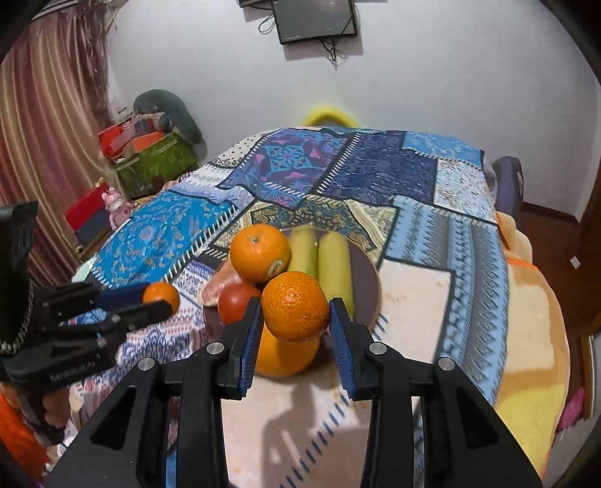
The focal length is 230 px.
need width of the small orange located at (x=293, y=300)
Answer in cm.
3.1 cm.
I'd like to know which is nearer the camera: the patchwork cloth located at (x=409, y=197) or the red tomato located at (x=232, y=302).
The red tomato.
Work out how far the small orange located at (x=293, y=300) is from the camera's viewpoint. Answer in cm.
10.3 cm.
